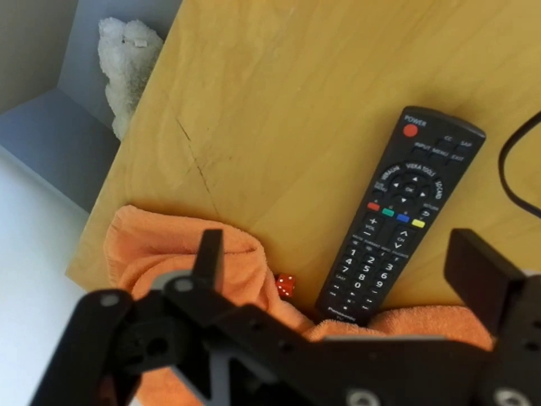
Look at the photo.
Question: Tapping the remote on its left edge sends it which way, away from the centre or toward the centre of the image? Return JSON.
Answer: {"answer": "away from the centre"}

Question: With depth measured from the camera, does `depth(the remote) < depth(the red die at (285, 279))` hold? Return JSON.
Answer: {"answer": "yes"}

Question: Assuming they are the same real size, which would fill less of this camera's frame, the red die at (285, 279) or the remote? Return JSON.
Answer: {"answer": "the red die"}

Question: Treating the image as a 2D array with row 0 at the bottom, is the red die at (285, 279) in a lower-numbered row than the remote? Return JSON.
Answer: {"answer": "yes"}

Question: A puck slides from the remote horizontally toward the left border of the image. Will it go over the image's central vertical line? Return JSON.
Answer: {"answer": "yes"}

